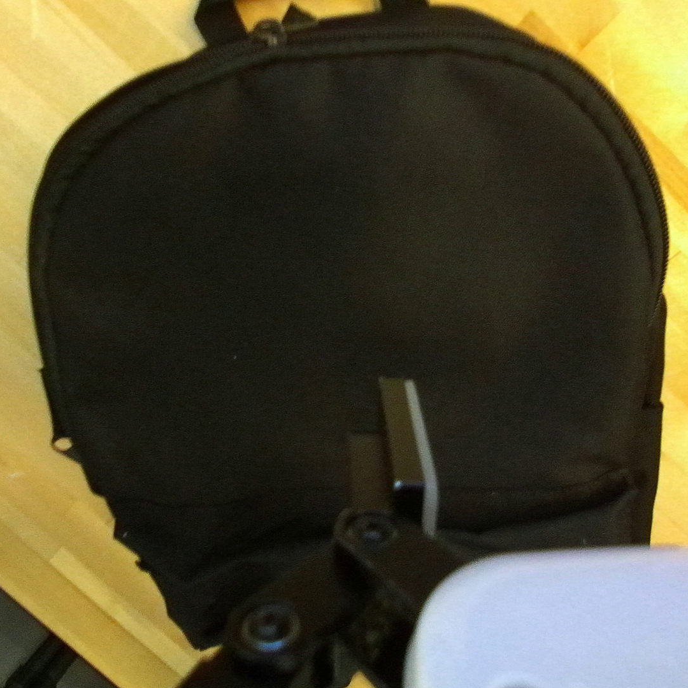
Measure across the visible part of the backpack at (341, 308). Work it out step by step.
Real size ≈ 30.8 cm
Edge pixels: (43, 380), (666, 231)
Size in the image = √((666 − 43)² + (380 − 231)²) = 641 px
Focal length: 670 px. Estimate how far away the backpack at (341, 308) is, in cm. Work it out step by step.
Depth = focal length × real size ÷ size in the image = 670 × 30.8 ÷ 641 = 32.2 cm
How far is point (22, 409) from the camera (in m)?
0.534
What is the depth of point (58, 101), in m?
0.423
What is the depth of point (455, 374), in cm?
32.1
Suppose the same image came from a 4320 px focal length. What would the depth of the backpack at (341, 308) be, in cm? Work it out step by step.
Depth = focal length × real size ÷ size in the image = 4320 × 30.8 ÷ 641 = 207.6 cm
